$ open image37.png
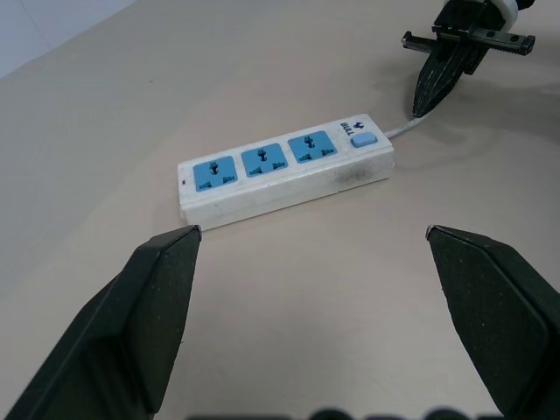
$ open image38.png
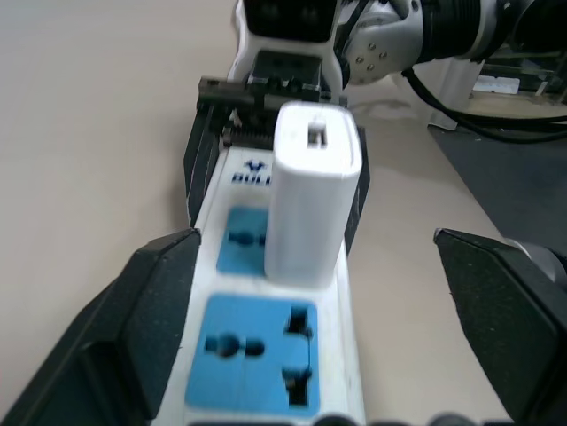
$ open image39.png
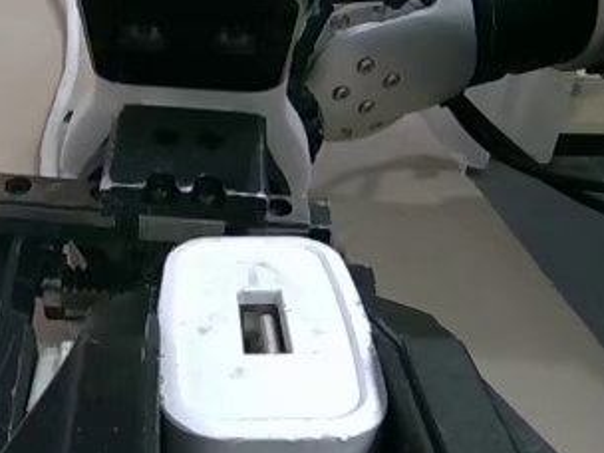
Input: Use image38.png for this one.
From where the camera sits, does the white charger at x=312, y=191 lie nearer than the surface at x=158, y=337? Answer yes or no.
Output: No.
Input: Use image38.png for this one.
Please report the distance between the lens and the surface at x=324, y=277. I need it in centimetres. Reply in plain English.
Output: I'd estimate 11.4 cm.
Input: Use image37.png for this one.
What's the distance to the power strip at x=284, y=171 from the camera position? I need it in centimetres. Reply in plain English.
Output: 27.3 cm.
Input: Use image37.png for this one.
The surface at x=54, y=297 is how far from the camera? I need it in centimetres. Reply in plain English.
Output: 25.9 cm.
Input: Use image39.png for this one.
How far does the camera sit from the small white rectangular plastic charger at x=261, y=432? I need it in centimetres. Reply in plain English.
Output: Approximately 7.0 cm.
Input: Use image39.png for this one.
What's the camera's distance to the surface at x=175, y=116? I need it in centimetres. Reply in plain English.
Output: The depth is 16.9 cm.
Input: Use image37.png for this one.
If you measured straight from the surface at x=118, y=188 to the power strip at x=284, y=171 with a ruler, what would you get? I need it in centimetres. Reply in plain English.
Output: Around 16.9 cm.
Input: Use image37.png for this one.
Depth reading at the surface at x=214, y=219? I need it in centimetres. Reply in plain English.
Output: Somewhere near 27.8 cm.
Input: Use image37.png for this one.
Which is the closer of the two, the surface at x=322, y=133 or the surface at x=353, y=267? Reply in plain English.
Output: That's the surface at x=353, y=267.
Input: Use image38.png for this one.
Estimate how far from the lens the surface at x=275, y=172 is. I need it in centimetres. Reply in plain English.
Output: The surface at x=275, y=172 sits about 9.5 cm away.
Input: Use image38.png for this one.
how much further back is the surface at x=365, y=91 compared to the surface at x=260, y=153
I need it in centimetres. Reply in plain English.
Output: 16.5 cm farther.
